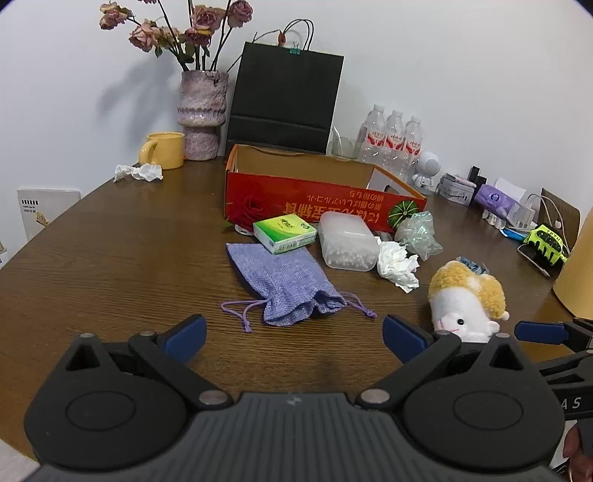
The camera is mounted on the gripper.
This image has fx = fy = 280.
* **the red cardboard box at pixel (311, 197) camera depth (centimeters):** 39.7
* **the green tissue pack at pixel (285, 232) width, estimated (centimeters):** 7.1
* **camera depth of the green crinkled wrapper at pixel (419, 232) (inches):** 14.6
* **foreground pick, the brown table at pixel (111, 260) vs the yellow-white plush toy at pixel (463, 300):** yellow-white plush toy
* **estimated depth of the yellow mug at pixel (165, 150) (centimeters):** 55.0
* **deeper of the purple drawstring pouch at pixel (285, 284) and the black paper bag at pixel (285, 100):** black paper bag
